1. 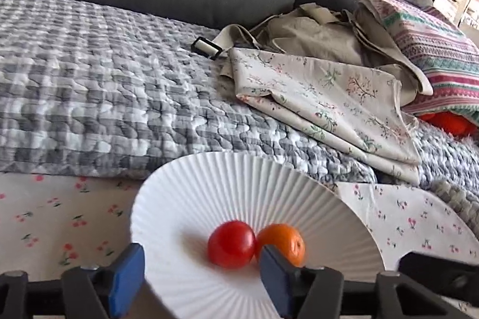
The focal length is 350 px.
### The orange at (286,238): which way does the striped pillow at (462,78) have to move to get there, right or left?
left

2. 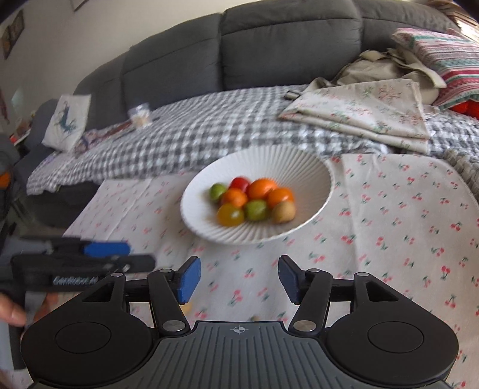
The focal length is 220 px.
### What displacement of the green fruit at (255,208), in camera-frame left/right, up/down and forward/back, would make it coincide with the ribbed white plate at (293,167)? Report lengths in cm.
right: 6.5, up: 6.3 and forward: 6.3

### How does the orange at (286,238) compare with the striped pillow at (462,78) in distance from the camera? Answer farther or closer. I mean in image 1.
closer

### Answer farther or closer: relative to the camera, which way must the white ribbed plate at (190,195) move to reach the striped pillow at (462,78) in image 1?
farther

